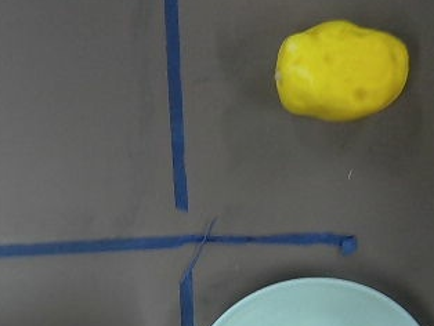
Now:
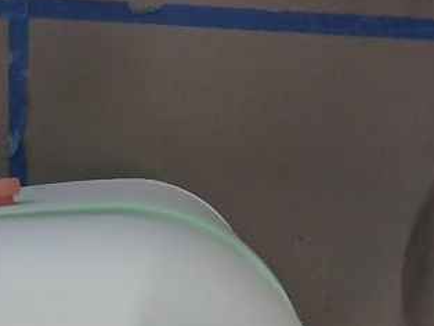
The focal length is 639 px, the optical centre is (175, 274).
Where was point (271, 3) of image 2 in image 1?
[27, 239]
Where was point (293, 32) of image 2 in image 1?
[44, 255]
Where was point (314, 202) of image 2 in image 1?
out of view
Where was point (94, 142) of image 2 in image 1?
out of view
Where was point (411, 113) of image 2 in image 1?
[131, 296]
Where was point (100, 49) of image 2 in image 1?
out of view
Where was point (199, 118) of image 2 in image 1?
out of view
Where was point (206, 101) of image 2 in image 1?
out of view
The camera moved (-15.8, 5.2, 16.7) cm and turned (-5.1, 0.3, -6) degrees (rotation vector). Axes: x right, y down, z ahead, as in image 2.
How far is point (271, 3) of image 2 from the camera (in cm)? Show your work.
In image 1: (27, 239)
Lens distortion: small
Without the rotation = (27, 239) rotated by (5.1, -0.3, 6) degrees = (29, 166)
Parallax in x = 29 − 271 = -242 px
Pixels from centre = 29 − 175 = -146 px
Depth = (focal length × move right − pixels from centre × move ahead) ÷ parallax = (639 × (-15.8) − (-146) × 16.7) ÷ (-242) = (-10096.2 − (-2438.2)) ÷ (-242) = -7658 ÷ (-242) = 31.6 cm
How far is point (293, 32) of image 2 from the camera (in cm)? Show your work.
In image 1: (44, 255)
Lens distortion: small
Without the rotation = (44, 255) rotated by (5.1, -0.3, 6) degrees = (45, 184)
Parallax in x = 45 − 293 = -248 px
Pixels from centre = 45 − 175 = -130 px
Depth = (focal length × move right − pixels from centre × move ahead) ÷ parallax = (639 × (-15.8) − (-130) × 16.7) ÷ (-248) = (-10096.2 − (-2171)) ÷ (-248) = -7925.2 ÷ (-248) = 32.0 cm
